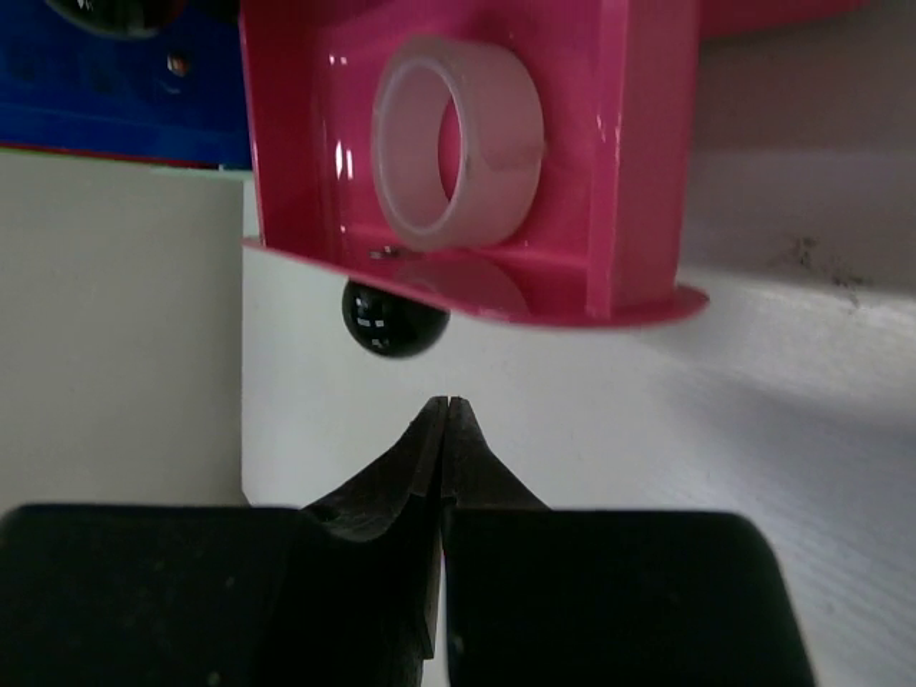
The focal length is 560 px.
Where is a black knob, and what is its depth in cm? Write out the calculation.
Location: (394, 318)
Endpoints: (342, 310), (435, 341)
Apparent span = sqrt((435 - 342)**2 + (341 - 310)**2) = 98 px
Real span ~ 2.7 cm
Depth = focal length * real span / apparent span = 560 * 2.7 / 98 = 15.4 cm
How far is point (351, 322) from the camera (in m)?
0.157
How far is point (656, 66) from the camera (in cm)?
9.0
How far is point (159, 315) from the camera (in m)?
0.608
